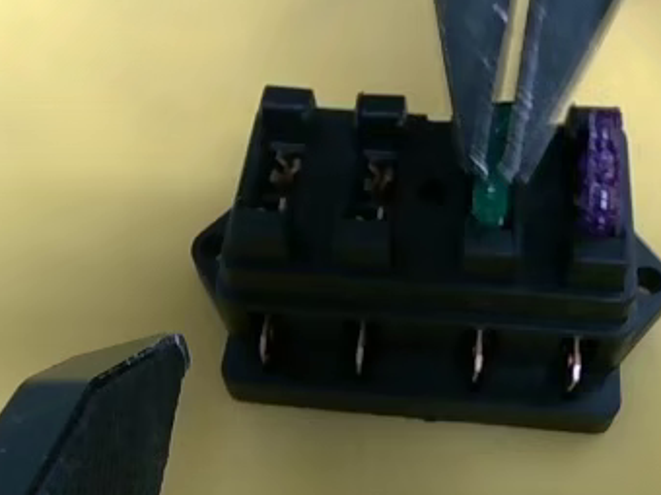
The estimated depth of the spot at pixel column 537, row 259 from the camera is 0.11 m.
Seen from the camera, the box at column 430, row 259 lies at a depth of 0.11 m.
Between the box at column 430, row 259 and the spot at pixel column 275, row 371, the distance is 0.03 m.
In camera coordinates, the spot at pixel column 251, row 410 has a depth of 0.12 m.
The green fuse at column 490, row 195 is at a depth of 0.10 m.
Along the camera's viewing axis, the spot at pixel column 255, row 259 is 0.11 m out.
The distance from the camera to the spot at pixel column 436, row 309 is 0.11 m.
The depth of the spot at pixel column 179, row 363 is 0.10 m.
